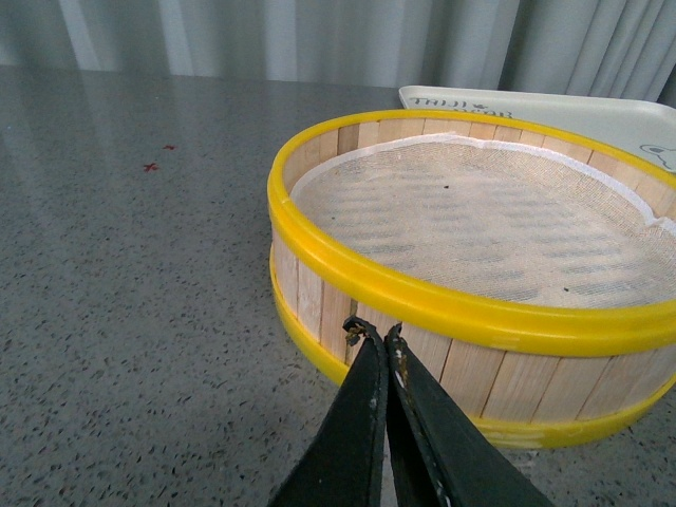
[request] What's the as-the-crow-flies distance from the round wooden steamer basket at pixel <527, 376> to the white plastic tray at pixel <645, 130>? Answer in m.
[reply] 0.566
